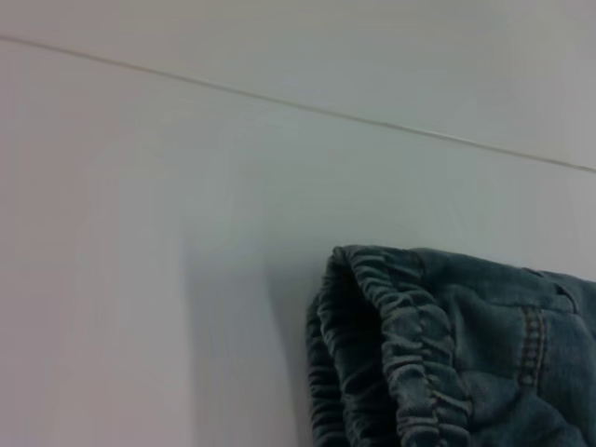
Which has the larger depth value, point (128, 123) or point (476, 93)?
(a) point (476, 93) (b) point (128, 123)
(a) point (476, 93)
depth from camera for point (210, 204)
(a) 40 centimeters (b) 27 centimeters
(b) 27 centimeters
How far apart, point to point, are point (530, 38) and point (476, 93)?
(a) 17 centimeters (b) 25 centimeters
(a) 17 centimeters
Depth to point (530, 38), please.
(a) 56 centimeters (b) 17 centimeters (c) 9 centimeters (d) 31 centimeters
(a) 56 centimeters
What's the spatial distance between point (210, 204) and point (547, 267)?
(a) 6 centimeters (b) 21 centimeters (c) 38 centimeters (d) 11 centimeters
(b) 21 centimeters
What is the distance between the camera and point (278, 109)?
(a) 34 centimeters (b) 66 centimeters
(a) 34 centimeters
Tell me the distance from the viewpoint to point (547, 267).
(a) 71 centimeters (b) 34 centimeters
(b) 34 centimeters
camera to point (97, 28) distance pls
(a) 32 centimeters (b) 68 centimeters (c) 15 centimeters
(a) 32 centimeters
